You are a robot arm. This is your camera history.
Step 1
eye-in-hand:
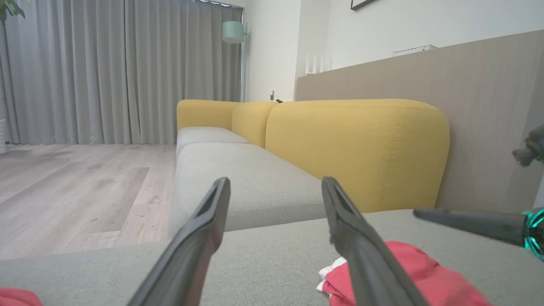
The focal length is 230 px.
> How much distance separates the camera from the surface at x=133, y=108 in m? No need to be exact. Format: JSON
{"answer_m": 3.3}
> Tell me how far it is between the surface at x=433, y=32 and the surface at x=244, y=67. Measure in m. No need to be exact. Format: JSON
{"answer_m": 2.7}
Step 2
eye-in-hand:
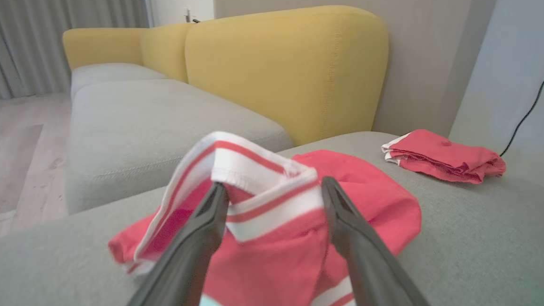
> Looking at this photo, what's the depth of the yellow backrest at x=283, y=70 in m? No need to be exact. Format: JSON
{"answer_m": 0.8}
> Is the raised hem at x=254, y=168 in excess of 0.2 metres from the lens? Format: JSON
{"answer": false}
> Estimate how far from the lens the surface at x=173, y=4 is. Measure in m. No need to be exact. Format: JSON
{"answer_m": 2.2}
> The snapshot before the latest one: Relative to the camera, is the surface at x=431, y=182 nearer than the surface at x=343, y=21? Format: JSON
{"answer": true}
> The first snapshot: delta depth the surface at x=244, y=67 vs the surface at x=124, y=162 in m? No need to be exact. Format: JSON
{"answer_m": 1.1}
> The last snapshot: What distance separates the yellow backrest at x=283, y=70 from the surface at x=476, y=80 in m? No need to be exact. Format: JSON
{"answer_m": 0.7}
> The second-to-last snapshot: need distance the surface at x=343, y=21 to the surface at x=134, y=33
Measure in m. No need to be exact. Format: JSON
{"answer_m": 2.8}
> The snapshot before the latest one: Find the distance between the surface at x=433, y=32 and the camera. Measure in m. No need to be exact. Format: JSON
{"answer_m": 1.2}
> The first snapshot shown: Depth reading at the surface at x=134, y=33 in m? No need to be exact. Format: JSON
{"answer_m": 3.1}
